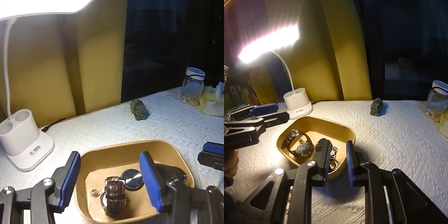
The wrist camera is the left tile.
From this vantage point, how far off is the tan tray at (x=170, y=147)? Close to 8.6 inches.
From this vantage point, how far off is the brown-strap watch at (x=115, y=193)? Close to 5.6 inches.
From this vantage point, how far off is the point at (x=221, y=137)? Close to 11.7 inches.
